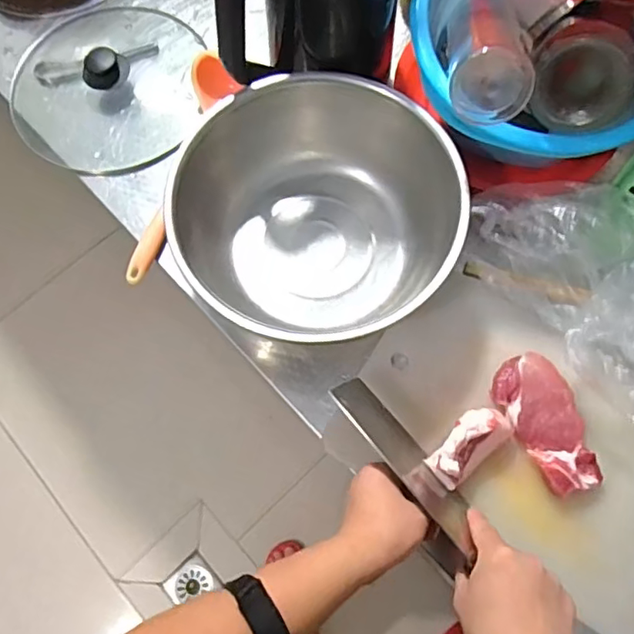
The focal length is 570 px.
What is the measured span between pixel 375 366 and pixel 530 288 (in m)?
0.19

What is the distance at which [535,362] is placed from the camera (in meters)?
0.58

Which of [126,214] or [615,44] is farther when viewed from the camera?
[126,214]

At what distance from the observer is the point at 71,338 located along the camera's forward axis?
1379 mm

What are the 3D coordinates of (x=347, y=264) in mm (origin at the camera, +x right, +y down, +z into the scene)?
(35, -60, 641)

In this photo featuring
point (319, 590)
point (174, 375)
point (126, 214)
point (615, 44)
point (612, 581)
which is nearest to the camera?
point (319, 590)

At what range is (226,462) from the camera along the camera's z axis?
1283 millimetres

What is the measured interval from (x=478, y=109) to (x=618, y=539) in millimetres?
421

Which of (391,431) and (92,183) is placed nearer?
(391,431)

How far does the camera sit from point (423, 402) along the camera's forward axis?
592 millimetres

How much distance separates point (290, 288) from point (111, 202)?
24.4 centimetres

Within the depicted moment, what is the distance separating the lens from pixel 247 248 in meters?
0.64

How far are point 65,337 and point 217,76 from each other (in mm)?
912

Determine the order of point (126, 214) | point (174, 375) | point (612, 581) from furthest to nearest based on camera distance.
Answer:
1. point (174, 375)
2. point (126, 214)
3. point (612, 581)

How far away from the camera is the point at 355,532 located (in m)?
0.46

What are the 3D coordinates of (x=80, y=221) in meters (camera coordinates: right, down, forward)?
(-0.743, -0.300, 1.753)

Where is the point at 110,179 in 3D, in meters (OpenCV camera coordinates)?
(-0.253, -0.168, 0.684)

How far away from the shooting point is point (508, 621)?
0.42 meters

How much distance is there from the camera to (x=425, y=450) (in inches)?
22.28

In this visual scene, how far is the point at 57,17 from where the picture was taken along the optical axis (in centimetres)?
77.7

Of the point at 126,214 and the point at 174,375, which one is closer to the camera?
the point at 126,214

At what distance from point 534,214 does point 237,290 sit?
1.053ft

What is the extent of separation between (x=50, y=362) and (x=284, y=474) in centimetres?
63.7
